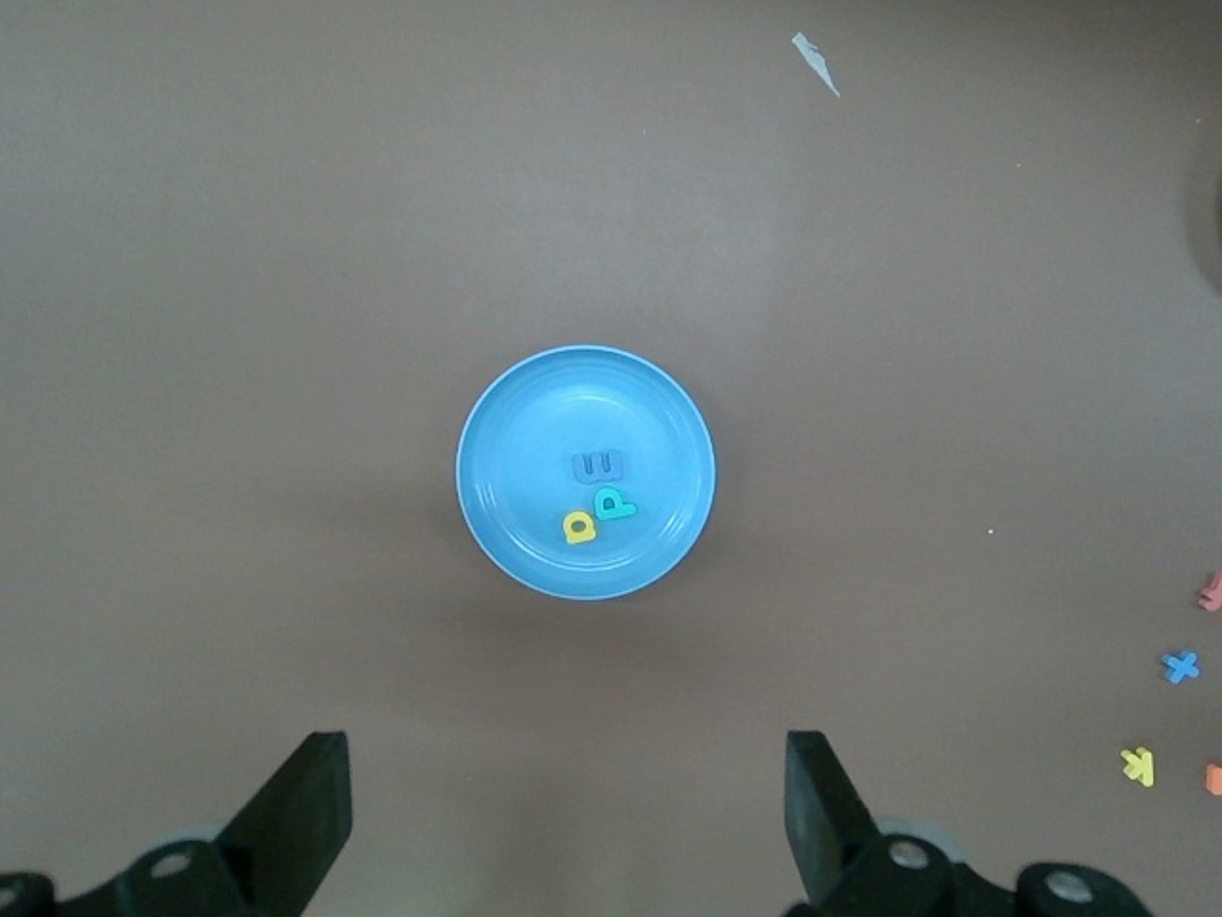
Planning a pinch grasp on the blue plate near 587,467: how wide is it?
A. 19.8 cm B. 13.5 cm
-> A
